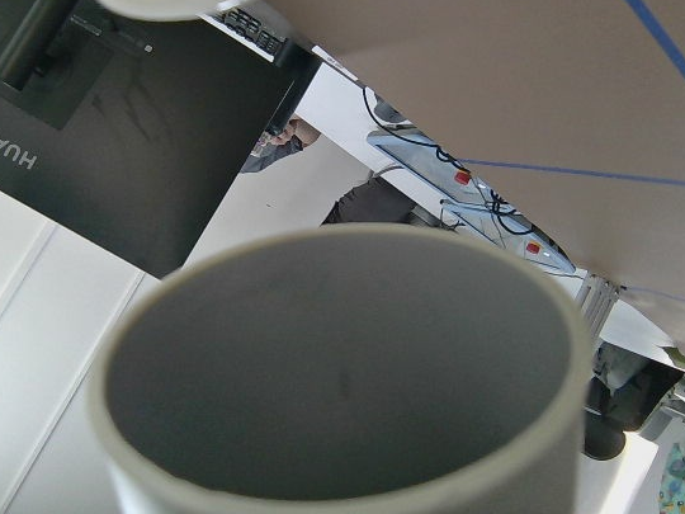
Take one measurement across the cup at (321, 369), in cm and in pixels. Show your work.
Real size ~ 8.7 cm
Edge pixels: (93, 369), (589, 369)
Size in pixels = 589 - 93 = 496 px
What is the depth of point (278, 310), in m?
0.142
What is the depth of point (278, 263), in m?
0.140
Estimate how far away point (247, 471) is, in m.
0.143
